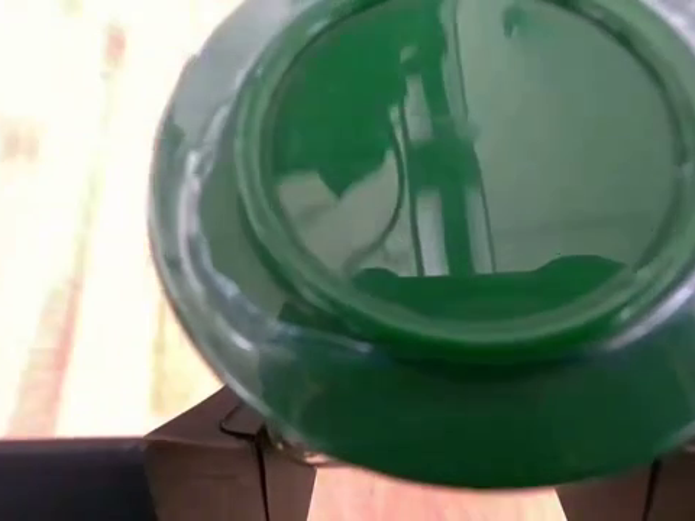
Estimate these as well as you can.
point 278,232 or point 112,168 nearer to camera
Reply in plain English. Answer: Point 278,232 is closest.
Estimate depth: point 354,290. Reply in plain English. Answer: 0.063 m.
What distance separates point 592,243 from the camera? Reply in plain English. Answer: That's 0.061 m.
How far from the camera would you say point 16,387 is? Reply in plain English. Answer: I'd estimate 0.243 m.
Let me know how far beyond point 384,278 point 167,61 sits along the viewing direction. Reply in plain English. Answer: 0.283 m, approximately.
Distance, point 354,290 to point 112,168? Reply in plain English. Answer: Roughly 0.292 m in a straight line.
